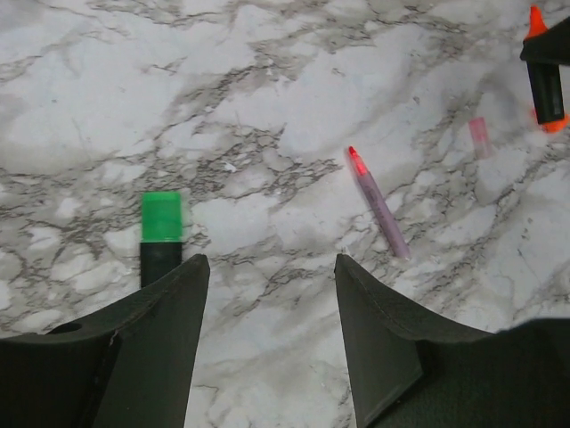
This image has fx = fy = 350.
If someone blew on the green-ended pen at (160,235) from the side facing the middle of the photo, which way would it drift in the image, right or left? -> left
To move the green-ended pen at (160,235) toward the middle of the image, do I slide it right or left? -> right
